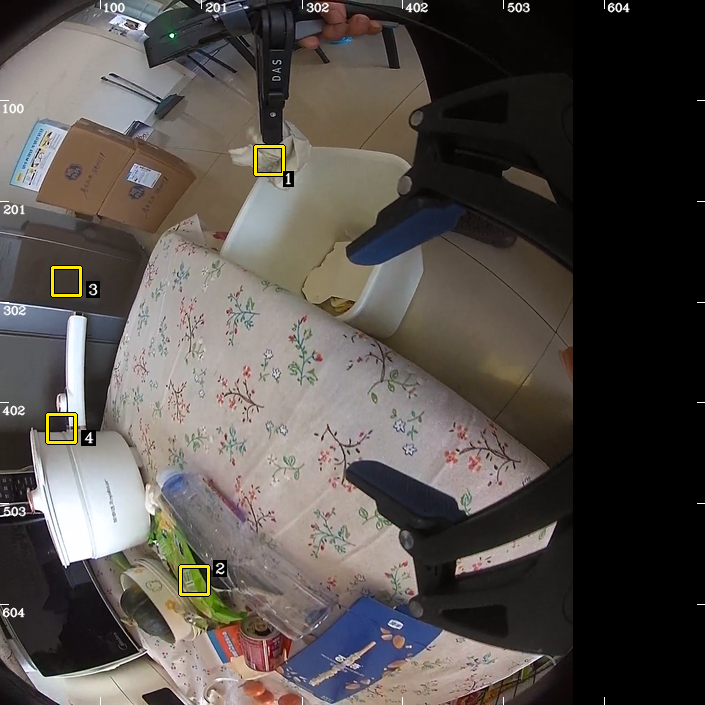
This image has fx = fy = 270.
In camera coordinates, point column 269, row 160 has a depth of 0.21 m.
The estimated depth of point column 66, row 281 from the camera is 0.48 m.
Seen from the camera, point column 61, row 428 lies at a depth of 0.58 m.
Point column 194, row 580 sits 0.22 m from the camera.
